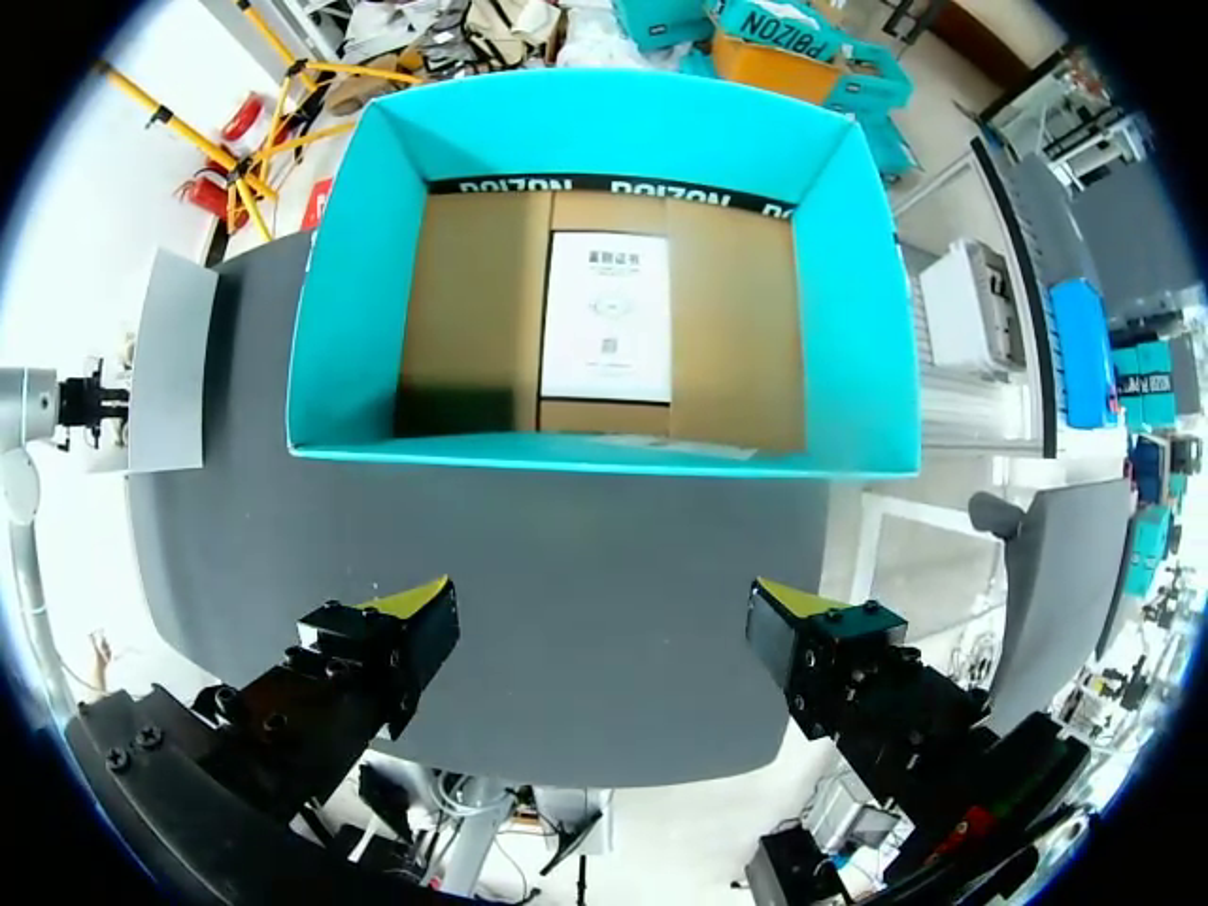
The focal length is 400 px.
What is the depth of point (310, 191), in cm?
106.9
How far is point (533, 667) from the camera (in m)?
0.351
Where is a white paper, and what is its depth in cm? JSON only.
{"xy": [606, 350], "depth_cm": 34.5}
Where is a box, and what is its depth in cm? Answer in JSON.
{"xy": [789, 165], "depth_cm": 26.0}
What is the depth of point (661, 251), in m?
0.342
